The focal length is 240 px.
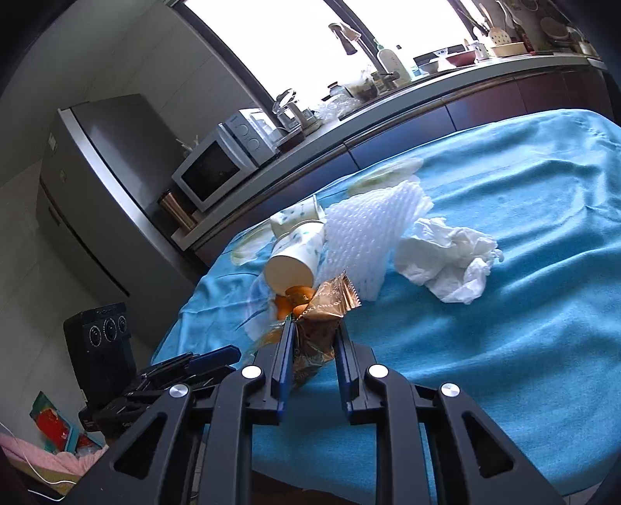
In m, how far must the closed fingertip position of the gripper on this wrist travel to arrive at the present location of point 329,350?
0.016

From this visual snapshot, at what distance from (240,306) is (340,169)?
20.37 inches

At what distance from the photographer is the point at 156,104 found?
3.103 feet

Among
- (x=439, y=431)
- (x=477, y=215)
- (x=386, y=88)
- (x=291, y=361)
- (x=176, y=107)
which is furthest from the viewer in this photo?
(x=176, y=107)

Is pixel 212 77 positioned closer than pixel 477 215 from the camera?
No

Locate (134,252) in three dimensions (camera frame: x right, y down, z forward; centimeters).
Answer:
(-77.2, -7.1, 82.2)

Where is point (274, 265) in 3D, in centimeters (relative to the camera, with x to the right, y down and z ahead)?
(-3.9, -0.4, 23.8)

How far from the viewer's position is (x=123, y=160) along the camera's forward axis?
727mm

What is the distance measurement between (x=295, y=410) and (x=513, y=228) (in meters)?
0.235

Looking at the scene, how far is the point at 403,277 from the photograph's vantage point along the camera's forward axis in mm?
196

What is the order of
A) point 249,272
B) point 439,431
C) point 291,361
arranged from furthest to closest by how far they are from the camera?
point 249,272 > point 291,361 > point 439,431

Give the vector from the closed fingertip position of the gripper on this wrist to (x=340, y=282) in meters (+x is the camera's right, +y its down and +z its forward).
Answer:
(0.014, -0.029, 0.004)

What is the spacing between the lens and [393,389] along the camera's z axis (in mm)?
68

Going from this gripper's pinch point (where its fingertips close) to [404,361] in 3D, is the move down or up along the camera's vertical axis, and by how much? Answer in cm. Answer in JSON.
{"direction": "down", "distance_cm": 2.5}

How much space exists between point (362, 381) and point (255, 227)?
0.522 m

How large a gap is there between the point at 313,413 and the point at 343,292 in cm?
9.7

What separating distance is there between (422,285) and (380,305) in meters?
0.039

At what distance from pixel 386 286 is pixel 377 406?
14.7 centimetres

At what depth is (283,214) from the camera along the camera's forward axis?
0.370m

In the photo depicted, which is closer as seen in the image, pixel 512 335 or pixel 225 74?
pixel 512 335

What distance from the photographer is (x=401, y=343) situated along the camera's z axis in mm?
154

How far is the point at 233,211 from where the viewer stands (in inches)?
31.33

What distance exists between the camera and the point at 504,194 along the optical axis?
17.8 cm

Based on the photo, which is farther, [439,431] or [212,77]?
[212,77]

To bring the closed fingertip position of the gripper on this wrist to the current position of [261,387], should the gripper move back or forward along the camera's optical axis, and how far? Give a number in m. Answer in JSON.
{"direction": "back", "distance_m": 0.053}

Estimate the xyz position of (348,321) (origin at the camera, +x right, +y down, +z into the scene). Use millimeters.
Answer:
(31, 45, 201)

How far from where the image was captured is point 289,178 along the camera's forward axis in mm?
699
